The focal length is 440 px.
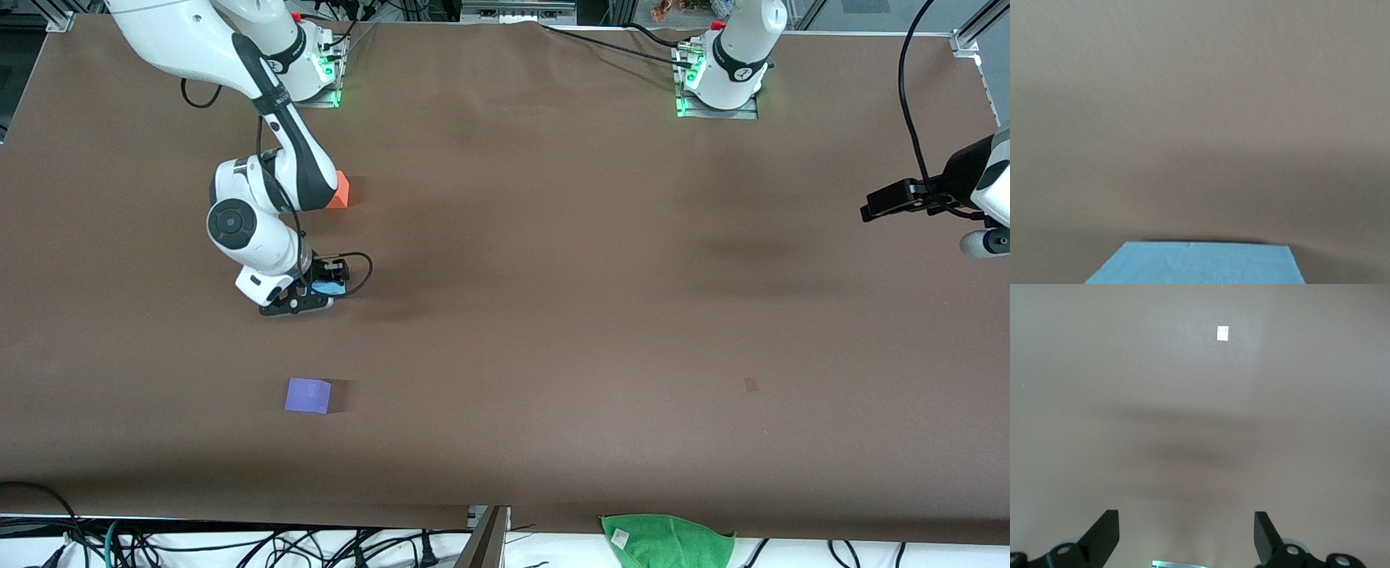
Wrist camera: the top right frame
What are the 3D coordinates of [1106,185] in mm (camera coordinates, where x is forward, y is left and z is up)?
(176, 36, -18)

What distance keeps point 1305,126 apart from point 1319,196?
2.8 cm

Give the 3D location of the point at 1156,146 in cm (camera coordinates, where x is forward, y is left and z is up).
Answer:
(17.2, 1.7, -0.2)

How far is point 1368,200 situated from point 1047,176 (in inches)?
4.97

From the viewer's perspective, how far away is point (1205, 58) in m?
0.165

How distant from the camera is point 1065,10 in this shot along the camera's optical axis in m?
0.168

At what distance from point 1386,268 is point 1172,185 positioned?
92mm

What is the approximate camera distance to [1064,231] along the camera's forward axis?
181mm

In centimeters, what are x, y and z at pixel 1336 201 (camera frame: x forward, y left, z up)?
(16.7, -5.3, -2.4)

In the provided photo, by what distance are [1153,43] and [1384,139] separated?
9.4cm

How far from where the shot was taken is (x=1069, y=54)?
0.560 ft

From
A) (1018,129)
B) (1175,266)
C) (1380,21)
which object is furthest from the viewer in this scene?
(1018,129)

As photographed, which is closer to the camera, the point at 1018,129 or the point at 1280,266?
the point at 1280,266

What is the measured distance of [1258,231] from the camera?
17.2 centimetres

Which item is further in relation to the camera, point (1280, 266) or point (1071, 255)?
point (1071, 255)

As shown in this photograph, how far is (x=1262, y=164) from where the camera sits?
0.168 meters

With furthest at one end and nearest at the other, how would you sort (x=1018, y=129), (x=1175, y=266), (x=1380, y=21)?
(x=1018, y=129) → (x=1380, y=21) → (x=1175, y=266)

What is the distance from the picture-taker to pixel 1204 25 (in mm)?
164

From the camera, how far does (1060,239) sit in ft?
0.595

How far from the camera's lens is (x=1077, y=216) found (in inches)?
7.05

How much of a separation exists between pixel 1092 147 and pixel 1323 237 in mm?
98

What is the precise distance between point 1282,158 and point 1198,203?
37mm
